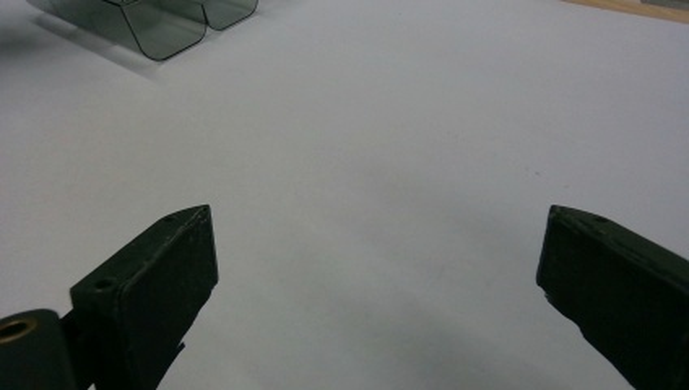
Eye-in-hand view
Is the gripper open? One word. Yes
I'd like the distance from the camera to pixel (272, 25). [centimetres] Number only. 30.5
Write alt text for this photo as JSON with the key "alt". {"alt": "Two black gripper fingers over a mostly empty white surface, with a clear plastic object at the top left"}
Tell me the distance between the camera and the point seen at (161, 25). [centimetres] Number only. 25.8
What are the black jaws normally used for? Gripping objects
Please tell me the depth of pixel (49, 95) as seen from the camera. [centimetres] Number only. 24.4
